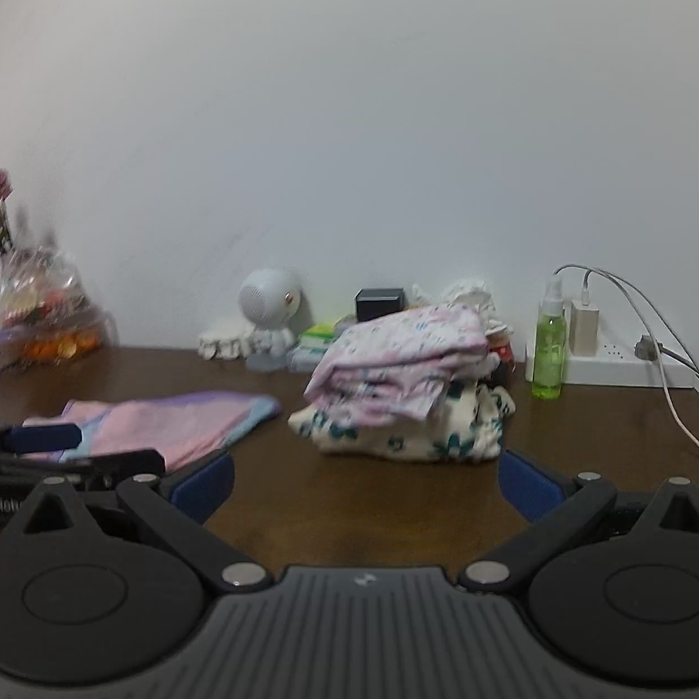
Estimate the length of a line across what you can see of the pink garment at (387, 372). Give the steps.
Actual size ≈ 13.7 cm
Opposite edges: (305, 396), (487, 344)
Size in pixels = √((487 - 305)² + (396 - 344)²) = 189 px
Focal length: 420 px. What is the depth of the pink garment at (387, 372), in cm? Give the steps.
Distance from the camera = focal length × actual size / size in pixels = 420 × 13.7 / 189 = 30.4 cm
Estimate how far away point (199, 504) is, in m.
0.105
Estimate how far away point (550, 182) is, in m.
0.425
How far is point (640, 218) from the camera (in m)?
0.398
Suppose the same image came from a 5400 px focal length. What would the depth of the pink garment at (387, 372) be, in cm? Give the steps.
Distance from the camera = focal length × actual size / size in pixels = 5400 × 13.7 / 189 = 391.4 cm
